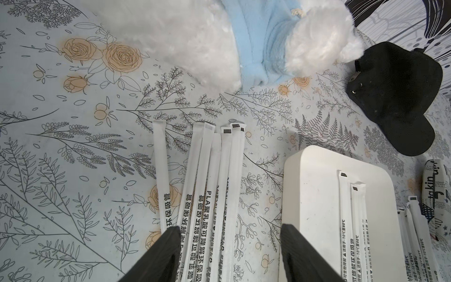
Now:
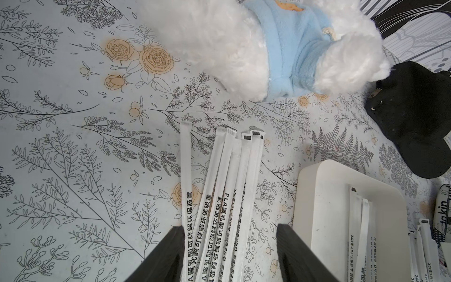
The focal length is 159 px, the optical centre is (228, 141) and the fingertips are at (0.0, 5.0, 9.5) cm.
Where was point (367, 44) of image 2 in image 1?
[332, 15]
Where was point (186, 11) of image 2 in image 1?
out of view
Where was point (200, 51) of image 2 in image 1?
[153, 36]
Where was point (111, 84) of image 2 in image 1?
[71, 86]
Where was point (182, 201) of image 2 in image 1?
[159, 204]
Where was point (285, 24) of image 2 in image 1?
[251, 6]
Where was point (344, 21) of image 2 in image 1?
[313, 2]
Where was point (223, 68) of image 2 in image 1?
[187, 56]
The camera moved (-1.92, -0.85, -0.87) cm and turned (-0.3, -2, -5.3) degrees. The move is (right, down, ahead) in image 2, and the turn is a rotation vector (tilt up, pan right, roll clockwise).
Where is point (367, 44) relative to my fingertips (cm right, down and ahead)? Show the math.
In image 1: (332, 15)
Lens distortion: small, but non-square pixels can throw off triangulation
Depth by eye ≈ 12.3 cm
Right of the camera ≈ 10.8 cm
Down from the camera ≈ -7.1 cm
Offset = (right, down, depth) - fingertips = (10.8, -7.1, 12.3) - (0.0, 5.0, 9.5) = (10.8, -12.1, 2.8) cm
If I closed now, would that point be between the fingertips? no
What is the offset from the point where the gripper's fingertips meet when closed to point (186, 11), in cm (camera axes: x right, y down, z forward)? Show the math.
In image 1: out of view, so can't triangulate
Depth by eye ≈ 8.9 cm
Right of the camera ≈ -2.4 cm
Down from the camera ≈ -6.9 cm
Offset = (right, down, depth) - fingertips = (-2.4, -6.9, 8.9) - (0.0, 5.0, 9.5) = (-2.4, -11.9, -0.6) cm
If I closed now, would that point be between the fingertips? no
